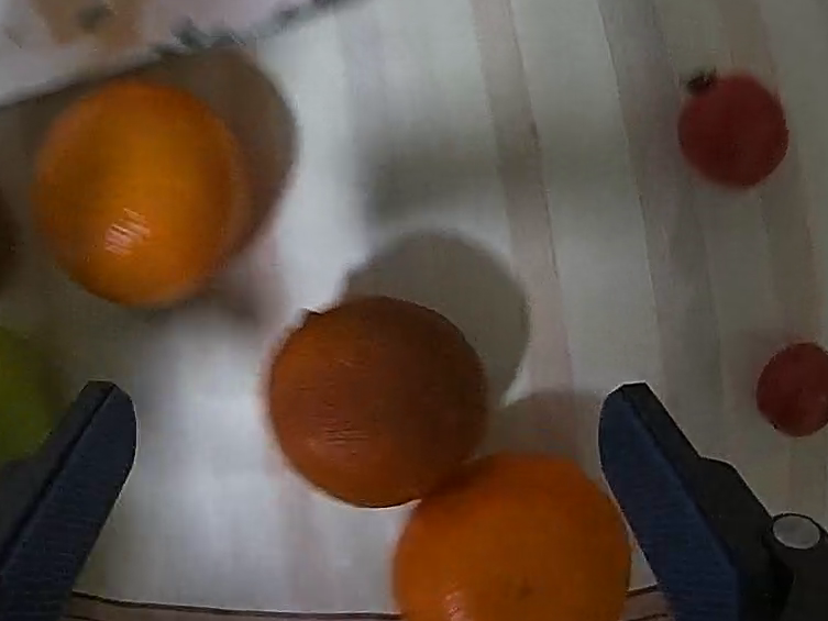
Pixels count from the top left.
check: width of the dark orange at pixel (375, 397) < 4cm?
1. Yes 2. No
Answer:
2. No
Depth reading at the brighter orange at pixel (511, 561)?
1. 3.3cm 2. 14.1cm 3. 29.0cm 4. 6.8cm
Answer:
2. 14.1cm
Depth reading at the dark orange at pixel (375, 397)?
1. 8.9cm 2. 15.0cm
Answer:
2. 15.0cm
Measure how far the brighter orange at pixel (511, 561) and the dark orange at pixel (375, 397) are from each other.
1. 5.1cm 2. 3.2cm
Answer:
1. 5.1cm
